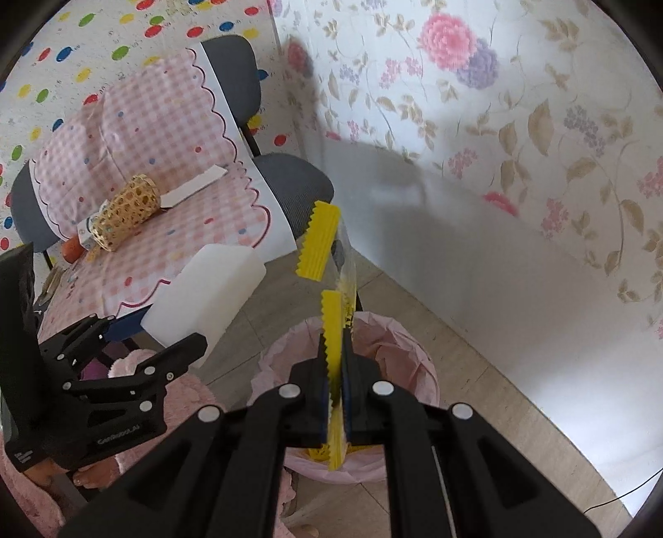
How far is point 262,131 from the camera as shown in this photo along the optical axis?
75.6cm

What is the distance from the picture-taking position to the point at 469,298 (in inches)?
21.27

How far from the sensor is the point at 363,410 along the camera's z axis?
72 mm

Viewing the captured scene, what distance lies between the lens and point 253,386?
1.134 ft

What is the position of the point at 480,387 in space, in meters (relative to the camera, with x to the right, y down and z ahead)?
(0.392, 0.283, 0.539)

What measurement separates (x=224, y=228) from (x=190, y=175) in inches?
12.91

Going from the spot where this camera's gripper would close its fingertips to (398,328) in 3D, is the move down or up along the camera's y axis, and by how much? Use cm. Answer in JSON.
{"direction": "down", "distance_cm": 3.9}

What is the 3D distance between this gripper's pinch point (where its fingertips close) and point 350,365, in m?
0.039

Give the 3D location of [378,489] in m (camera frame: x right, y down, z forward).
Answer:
(0.107, 0.475, 0.423)

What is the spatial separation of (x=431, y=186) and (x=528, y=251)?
236 mm

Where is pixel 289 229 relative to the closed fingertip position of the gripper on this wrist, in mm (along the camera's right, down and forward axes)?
(-50, -97, 170)

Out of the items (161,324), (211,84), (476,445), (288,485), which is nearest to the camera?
(476,445)

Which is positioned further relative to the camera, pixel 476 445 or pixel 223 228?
pixel 223 228

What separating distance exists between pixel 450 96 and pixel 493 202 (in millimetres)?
197

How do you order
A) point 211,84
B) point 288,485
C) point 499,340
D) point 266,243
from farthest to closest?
point 499,340 → point 211,84 → point 288,485 → point 266,243

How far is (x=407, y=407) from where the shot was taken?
68 mm

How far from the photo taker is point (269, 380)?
36.5cm

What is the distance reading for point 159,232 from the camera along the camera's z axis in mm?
347

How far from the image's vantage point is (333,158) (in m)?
0.712

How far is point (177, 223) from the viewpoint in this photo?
35.6 cm

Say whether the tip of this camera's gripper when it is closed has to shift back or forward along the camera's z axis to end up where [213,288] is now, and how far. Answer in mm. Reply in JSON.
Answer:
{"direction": "forward", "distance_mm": 40}

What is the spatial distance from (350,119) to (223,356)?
0.756 metres

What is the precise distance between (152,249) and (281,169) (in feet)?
0.807

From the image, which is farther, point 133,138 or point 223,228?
point 133,138

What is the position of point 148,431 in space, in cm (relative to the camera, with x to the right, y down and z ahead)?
(-8.7, 7.3, 8.3)

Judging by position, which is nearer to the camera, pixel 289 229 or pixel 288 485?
pixel 289 229

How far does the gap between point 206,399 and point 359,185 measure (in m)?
0.638
